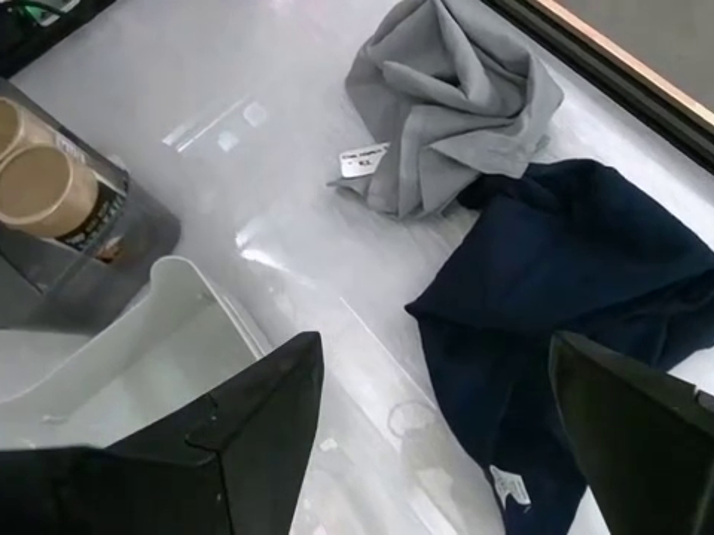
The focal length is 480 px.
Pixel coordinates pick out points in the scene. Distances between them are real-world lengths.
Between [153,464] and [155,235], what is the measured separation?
38.2 cm

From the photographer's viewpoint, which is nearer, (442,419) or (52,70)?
(442,419)

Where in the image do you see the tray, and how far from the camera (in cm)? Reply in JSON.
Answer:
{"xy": [134, 364], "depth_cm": 39.7}

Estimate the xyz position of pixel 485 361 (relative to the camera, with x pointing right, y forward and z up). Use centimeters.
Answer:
(8.9, 32.4, -6.5)

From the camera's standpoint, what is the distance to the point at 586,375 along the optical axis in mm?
86

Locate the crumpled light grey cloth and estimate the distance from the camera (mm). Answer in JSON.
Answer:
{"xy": [446, 95], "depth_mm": 339}

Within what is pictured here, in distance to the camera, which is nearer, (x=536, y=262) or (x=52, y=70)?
(x=536, y=262)

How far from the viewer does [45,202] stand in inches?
12.60

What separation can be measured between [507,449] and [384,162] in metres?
0.23

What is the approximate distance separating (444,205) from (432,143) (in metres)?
0.05

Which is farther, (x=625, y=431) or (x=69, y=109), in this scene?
(x=69, y=109)

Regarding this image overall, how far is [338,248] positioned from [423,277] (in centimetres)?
7.3

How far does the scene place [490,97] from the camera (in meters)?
0.33

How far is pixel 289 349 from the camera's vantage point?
93 millimetres

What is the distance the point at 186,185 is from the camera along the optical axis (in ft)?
1.47

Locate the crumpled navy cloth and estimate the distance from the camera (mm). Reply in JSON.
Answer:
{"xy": [610, 299], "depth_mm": 278}

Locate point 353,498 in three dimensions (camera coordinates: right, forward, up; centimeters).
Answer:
(-0.2, 33.1, -15.9)

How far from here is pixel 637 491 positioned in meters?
0.07

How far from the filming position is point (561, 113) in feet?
1.27

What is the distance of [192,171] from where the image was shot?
1.478 ft
